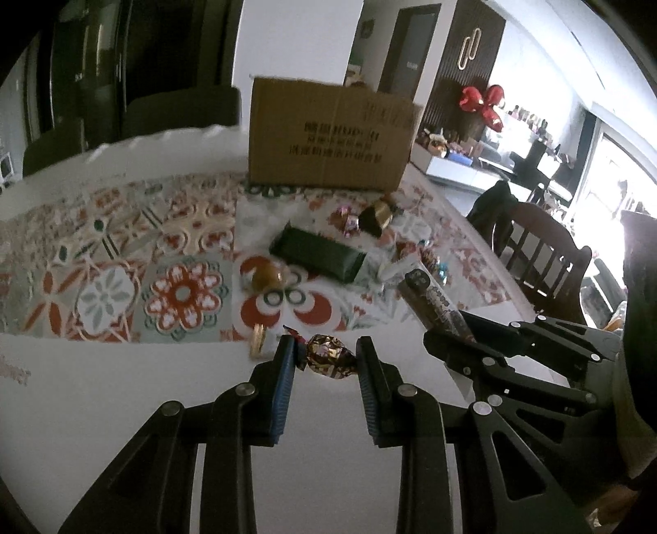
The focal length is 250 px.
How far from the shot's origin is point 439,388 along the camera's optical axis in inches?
7.08

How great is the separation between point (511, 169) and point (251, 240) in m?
3.73

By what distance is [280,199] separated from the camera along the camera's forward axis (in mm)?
315

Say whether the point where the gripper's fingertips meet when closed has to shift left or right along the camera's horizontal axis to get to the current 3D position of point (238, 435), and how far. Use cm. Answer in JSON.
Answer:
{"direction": "left", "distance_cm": 2.4}

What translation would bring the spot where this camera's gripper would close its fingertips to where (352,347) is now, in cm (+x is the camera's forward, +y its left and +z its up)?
(6.3, -2.2, -1.9)

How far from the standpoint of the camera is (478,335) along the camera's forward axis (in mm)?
137

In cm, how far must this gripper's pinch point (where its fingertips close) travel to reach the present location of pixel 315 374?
5.5

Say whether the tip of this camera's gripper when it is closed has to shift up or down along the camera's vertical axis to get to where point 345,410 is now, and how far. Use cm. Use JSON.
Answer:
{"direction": "down", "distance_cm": 5.6}

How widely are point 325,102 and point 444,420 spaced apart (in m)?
0.32

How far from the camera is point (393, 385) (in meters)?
0.08

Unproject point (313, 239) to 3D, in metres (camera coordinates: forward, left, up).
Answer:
(0.255, 0.012, 0.041)

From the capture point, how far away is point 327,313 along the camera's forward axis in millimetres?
212

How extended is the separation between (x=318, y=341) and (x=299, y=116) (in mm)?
269

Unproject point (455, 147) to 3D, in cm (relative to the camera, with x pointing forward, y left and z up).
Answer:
(196.4, -125.6, 127.6)

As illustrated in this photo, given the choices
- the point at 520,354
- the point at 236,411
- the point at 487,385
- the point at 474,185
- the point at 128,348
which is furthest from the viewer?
the point at 474,185

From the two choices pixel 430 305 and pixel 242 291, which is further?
pixel 242 291

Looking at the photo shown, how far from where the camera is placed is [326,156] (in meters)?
0.31

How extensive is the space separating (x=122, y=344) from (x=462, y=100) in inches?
111.65

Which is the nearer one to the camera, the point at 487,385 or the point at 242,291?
the point at 487,385

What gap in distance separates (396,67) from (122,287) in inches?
141.63

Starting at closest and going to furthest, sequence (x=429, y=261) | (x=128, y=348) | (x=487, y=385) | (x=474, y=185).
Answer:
1. (x=487, y=385)
2. (x=128, y=348)
3. (x=429, y=261)
4. (x=474, y=185)

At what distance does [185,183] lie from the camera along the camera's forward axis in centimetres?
31.3

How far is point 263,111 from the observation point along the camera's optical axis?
0.806ft

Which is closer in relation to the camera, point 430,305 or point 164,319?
point 430,305

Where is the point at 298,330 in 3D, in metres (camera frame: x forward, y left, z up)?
(0.196, 0.021, -0.040)

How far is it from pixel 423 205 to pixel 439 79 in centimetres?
235.1

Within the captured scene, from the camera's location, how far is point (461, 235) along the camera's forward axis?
1.137ft
